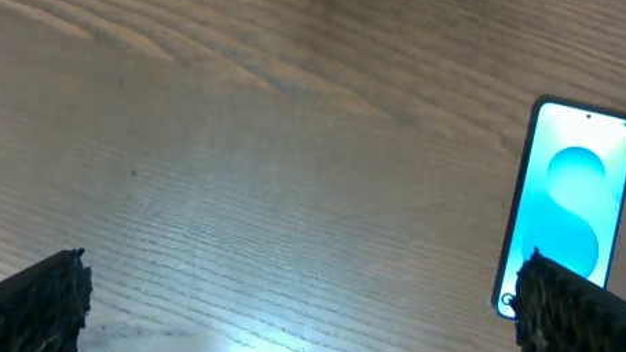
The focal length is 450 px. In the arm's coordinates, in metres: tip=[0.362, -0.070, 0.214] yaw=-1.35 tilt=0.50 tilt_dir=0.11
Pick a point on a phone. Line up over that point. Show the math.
Phone: at (573, 176)
Where the gripper would land: (284, 183)
Gap right in the picture ~ 0.203 m
Gap up in the picture ~ 0.007 m
Picture right, in the arm's axes = (cos(yaw), sin(yaw)) = (cos(-1.35), sin(-1.35)) = (0.219, -0.976)
Picture up, in the arm's axes = (-sin(yaw), cos(yaw)) = (0.976, 0.219)
Move = gap right * picture right + gap up * picture up = 0.203 * (0.219, -0.976) + 0.007 * (0.976, 0.219) = (0.051, -0.197) m
New position = tip + move = (0.362, -0.070) + (0.051, -0.197) = (0.413, -0.267) m
Distance to move = sqrt(0.051**2 + (-0.197)**2) = 0.203 m
Lined up already (within 0.02 m)? 0.203 >= 0.02, so no
